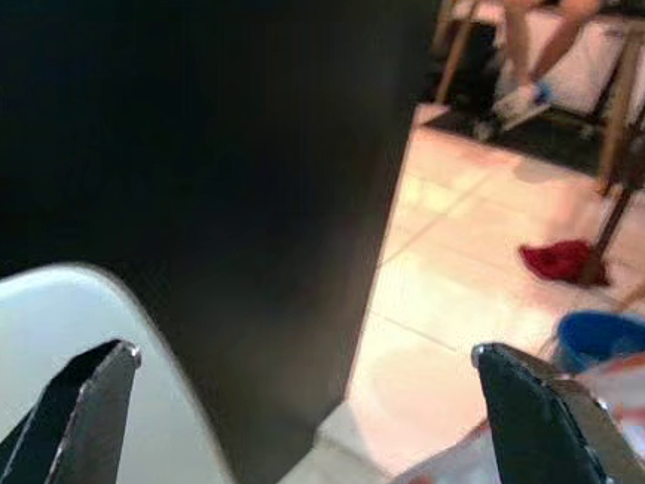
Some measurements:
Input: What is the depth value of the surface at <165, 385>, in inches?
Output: about 18.7 in
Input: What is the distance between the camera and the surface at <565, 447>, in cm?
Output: about 8.2 cm
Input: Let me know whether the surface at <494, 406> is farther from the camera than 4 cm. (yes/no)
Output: yes
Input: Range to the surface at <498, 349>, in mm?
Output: about 109 mm
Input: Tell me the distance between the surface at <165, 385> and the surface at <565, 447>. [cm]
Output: about 43.2 cm
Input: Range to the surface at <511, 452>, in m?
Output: about 0.097 m
